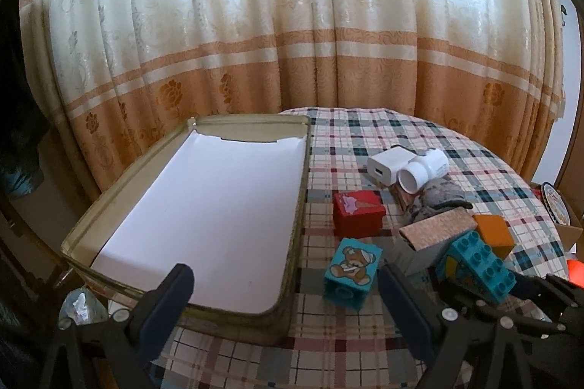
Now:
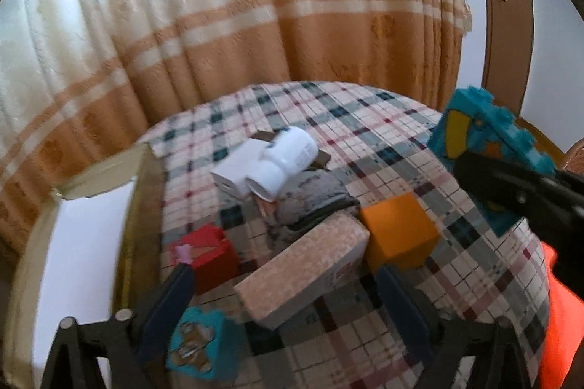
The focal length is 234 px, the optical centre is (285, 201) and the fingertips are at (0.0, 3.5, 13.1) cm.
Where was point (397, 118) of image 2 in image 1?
[493, 172]
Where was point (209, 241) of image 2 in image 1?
[371, 200]
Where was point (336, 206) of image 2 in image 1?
[461, 203]
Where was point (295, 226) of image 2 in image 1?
[435, 207]
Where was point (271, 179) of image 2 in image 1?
[420, 175]
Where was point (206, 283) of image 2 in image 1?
[351, 233]
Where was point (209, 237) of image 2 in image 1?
[372, 198]
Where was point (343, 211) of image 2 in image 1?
[463, 208]
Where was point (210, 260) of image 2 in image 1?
[371, 213]
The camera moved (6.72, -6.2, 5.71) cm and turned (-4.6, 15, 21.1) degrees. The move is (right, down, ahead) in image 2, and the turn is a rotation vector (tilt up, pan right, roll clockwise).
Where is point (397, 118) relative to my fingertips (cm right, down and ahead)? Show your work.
Match in image 1: (493, 172)
Lens distortion: too large to triangulate
Depth by eye ≈ 25.3 cm
Right of the camera ≈ 14.0 cm
Down from the camera ≈ -10.3 cm
Offset = (right, down, depth) - fingertips = (14.0, -10.3, 25.3) - (0.0, 3.5, 13.1) = (14.0, -13.8, 12.2) cm
Between the fingers? no
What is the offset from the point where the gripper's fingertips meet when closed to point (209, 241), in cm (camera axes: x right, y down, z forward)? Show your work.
Match in image 1: (371, 200)
Lens distortion: too large to triangulate
Depth by eye ≈ 15.1 cm
Right of the camera ≈ -5.1 cm
Down from the camera ≈ 2.7 cm
Offset = (right, down, depth) - fingertips = (-5.1, 2.7, 15.1) - (0.0, 3.5, 13.1) = (-5.1, -0.8, 2.0) cm
Between the fingers? no
